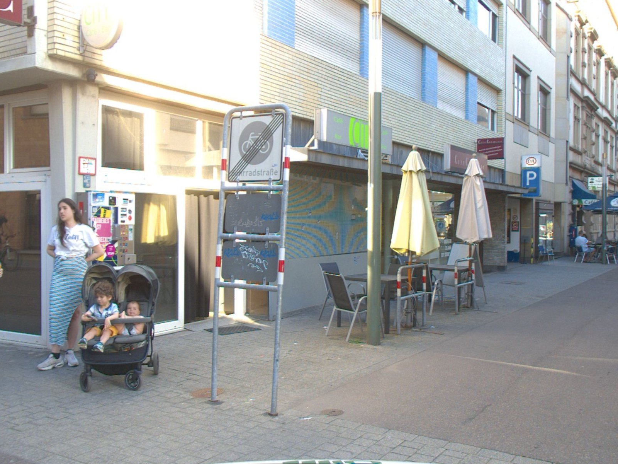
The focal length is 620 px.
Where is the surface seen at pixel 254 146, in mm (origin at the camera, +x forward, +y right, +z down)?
(5586, -493, -732)

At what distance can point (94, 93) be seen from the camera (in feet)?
24.3

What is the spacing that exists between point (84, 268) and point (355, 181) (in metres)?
7.02

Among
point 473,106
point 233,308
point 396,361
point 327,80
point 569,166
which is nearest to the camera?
point 396,361

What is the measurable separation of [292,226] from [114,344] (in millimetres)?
5026

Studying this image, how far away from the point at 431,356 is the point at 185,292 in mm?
3591

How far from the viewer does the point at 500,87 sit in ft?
68.9

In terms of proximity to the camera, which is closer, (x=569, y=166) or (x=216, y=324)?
(x=216, y=324)

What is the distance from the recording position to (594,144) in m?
39.0

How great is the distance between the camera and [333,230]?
11891 millimetres

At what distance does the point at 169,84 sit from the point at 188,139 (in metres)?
18.5

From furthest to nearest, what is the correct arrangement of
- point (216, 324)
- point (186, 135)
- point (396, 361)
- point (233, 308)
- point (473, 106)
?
point (186, 135)
point (473, 106)
point (233, 308)
point (216, 324)
point (396, 361)

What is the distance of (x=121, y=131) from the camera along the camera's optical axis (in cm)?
2339

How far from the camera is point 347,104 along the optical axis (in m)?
12.1

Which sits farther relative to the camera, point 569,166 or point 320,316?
point 569,166

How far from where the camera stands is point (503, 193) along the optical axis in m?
21.6

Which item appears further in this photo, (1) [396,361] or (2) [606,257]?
(2) [606,257]

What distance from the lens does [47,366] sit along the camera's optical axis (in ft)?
21.5

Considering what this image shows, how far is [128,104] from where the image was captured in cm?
809

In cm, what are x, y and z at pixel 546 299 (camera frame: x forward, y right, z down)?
(1359, 513, 138)

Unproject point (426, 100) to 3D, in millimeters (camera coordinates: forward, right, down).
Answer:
(15723, 2966, -3153)

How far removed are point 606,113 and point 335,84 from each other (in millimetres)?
37661

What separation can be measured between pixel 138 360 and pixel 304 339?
296 centimetres
